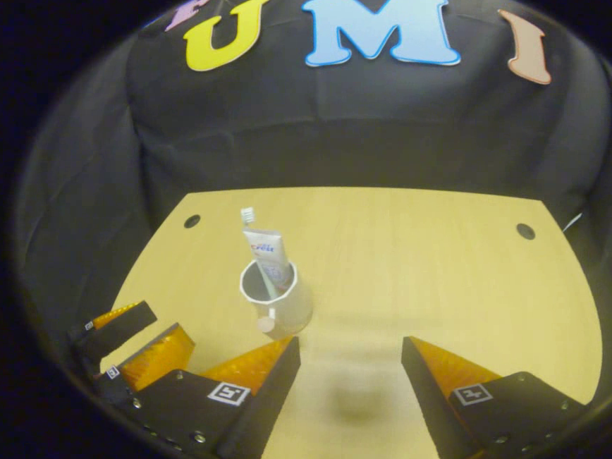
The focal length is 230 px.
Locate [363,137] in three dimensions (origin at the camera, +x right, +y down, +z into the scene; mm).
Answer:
(129, -256, 501)

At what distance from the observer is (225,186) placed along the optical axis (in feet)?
2.564

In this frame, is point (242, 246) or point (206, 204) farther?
point (206, 204)

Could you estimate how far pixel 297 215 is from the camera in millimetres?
518

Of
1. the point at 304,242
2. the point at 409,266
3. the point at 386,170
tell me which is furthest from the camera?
the point at 386,170

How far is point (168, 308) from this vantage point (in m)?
0.386

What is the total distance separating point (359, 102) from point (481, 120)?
29.0 cm

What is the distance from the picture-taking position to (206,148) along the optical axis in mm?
683

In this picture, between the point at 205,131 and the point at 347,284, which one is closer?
the point at 347,284

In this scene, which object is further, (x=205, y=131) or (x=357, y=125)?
(x=205, y=131)

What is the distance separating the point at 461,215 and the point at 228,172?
0.711 meters

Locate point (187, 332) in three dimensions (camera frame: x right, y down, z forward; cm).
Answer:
(-23.2, 20.5, 34.0)

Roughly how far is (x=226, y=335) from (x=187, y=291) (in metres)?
0.148

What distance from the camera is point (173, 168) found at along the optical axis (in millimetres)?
738

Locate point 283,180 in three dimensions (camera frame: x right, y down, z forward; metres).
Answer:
(-0.074, -0.169, 0.679)

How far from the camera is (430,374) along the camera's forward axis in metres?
0.080

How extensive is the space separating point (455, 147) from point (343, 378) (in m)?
0.579

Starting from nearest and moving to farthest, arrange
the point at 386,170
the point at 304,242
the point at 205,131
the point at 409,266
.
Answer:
the point at 409,266, the point at 304,242, the point at 386,170, the point at 205,131

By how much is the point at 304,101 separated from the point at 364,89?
14.7cm

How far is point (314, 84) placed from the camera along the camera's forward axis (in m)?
0.441

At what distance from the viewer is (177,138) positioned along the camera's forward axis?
2.205 ft

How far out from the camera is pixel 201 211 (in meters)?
0.618

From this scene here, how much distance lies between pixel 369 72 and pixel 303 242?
44.9 centimetres
